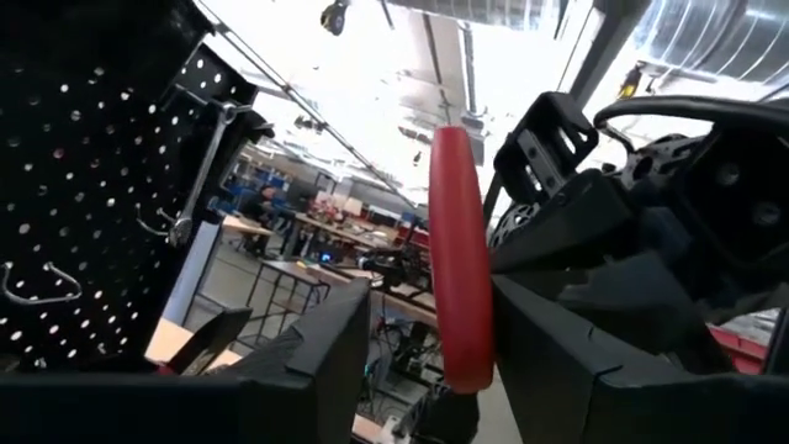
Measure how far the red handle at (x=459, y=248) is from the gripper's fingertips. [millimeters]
25 mm.
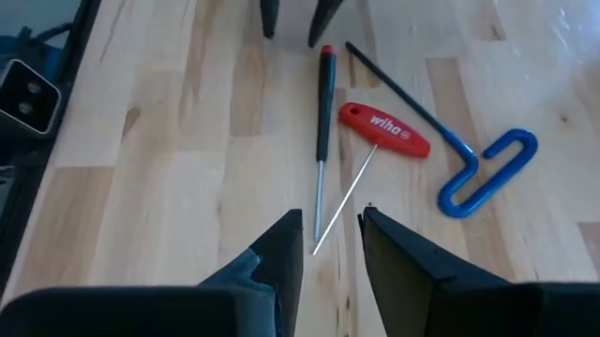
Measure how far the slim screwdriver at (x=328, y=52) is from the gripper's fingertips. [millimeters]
199 mm.
